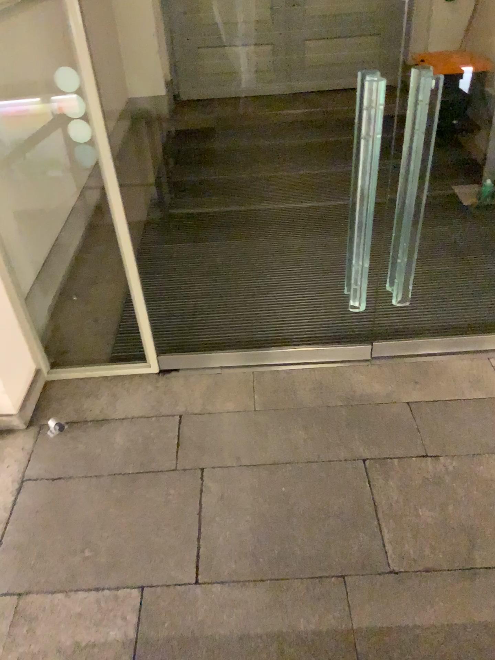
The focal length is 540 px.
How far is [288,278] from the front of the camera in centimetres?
391

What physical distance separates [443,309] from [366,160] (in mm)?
1324

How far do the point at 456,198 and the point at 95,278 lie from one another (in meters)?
3.16

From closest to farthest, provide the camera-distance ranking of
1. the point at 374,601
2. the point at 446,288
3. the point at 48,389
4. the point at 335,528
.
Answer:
the point at 374,601 → the point at 335,528 → the point at 48,389 → the point at 446,288

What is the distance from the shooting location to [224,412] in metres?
2.89

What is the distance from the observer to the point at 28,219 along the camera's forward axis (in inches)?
132

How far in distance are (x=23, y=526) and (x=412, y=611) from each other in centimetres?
166

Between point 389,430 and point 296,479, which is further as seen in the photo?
point 389,430

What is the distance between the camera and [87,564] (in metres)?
2.24

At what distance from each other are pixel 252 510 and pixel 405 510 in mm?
663

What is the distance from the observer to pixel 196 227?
460 centimetres

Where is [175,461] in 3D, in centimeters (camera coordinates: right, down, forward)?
(-35, 68, 266)

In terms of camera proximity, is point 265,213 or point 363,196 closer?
point 363,196

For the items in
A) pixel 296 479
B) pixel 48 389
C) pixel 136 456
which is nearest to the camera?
pixel 296 479

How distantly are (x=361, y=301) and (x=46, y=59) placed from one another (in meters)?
2.93

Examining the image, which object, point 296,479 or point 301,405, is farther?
point 301,405

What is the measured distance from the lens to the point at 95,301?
3.80m

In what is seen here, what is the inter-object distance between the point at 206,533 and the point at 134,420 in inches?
31.7

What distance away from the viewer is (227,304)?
12.1 feet

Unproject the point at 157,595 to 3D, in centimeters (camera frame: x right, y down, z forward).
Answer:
(-35, 107, 213)

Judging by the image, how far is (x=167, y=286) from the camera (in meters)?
3.96

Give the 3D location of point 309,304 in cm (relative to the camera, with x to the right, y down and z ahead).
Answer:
(42, -12, 362)

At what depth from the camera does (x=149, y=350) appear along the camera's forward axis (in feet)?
9.80
